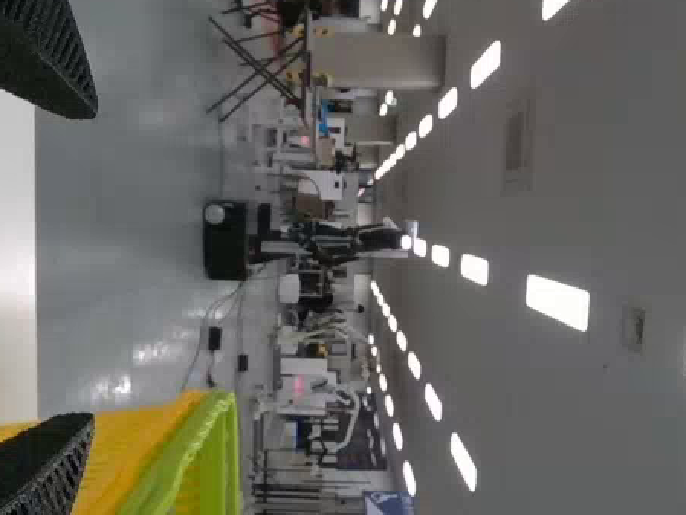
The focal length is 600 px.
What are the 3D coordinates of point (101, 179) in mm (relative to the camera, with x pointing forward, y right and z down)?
(2533, -1026, -332)

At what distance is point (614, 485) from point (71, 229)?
3.382m

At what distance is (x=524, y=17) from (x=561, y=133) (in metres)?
1.521

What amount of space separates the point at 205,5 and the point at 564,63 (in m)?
2.709

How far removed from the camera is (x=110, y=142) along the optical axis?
103.07 inches

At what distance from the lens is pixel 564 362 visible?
4.461 metres

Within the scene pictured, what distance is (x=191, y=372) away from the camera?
420.3cm

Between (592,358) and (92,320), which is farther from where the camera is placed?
(592,358)

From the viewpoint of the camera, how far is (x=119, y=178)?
2.731 m

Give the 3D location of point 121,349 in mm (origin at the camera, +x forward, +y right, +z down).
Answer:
(2815, -1049, 435)

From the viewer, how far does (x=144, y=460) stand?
1.187ft

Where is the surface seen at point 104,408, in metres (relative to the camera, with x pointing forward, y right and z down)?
(2.641, -1.062, 0.675)

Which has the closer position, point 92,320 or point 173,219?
point 92,320

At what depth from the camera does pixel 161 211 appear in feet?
11.107

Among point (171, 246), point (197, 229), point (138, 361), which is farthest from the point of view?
point (197, 229)

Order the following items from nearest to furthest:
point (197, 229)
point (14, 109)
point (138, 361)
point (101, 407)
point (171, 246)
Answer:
point (14, 109) < point (101, 407) < point (138, 361) < point (171, 246) < point (197, 229)

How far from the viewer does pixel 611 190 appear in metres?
3.812

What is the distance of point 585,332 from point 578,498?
1.169 m

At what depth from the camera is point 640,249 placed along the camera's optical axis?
343.4cm

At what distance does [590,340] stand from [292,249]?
2217 millimetres

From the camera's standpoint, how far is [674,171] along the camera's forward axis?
3136mm

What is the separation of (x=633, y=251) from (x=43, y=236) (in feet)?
10.208

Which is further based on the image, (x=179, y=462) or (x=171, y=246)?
(x=171, y=246)
